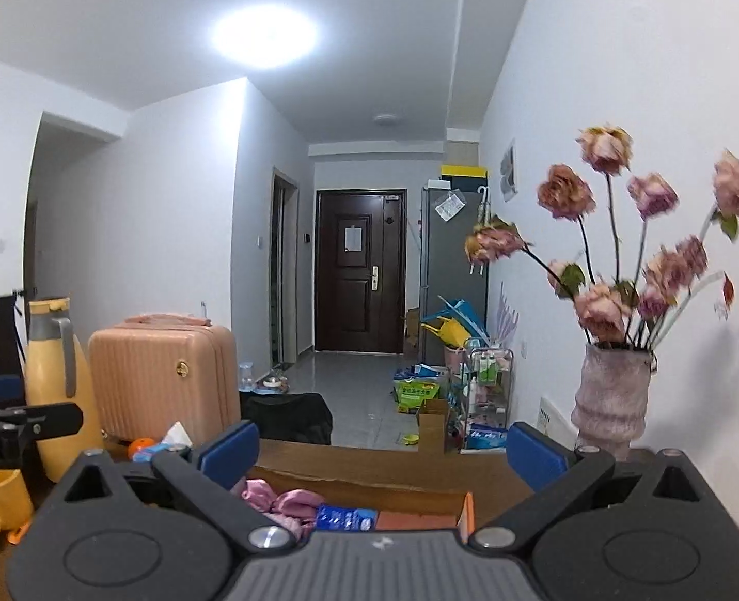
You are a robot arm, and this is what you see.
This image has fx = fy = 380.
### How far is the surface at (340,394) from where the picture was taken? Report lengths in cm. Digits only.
334.6

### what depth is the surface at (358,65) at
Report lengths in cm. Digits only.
263.5

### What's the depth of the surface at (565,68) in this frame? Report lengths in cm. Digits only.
111.9

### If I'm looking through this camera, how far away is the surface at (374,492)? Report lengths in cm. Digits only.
45.8

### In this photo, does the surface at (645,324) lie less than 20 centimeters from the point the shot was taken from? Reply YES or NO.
NO

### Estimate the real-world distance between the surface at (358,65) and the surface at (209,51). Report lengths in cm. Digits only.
115.0

